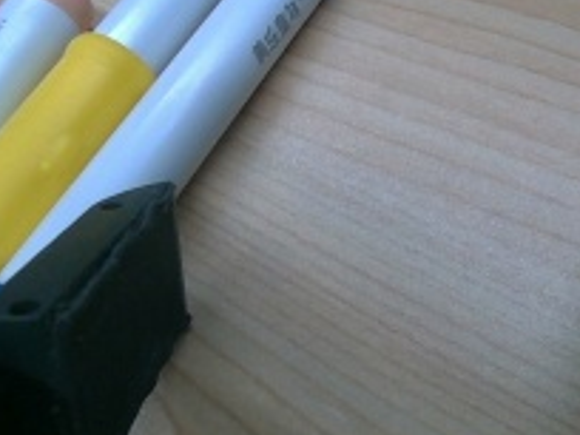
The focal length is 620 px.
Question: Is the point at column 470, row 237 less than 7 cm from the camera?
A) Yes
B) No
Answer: B

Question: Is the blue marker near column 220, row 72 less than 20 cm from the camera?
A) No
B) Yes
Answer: B

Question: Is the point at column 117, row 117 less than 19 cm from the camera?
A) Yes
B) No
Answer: A

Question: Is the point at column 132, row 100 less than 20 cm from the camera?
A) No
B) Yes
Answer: B

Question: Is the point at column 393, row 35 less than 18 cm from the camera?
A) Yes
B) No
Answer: A

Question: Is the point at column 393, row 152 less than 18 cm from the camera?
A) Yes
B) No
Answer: A

